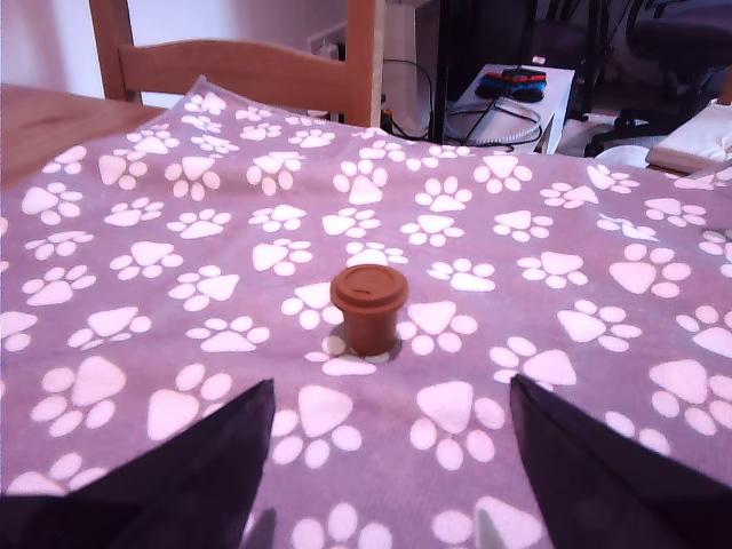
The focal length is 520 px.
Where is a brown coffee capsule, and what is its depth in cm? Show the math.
Position in the image: (370, 292)
Endpoints: (369, 264), (369, 355)
Size in the image = 355 - 264 = 91 px
Real size ~ 3.6 cm
Depth = focal length * real size / size in the image = 520 * 3.6 / 91 = 20.6 cm
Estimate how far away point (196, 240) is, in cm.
28.1
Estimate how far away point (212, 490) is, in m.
0.096
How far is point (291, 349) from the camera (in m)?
0.213
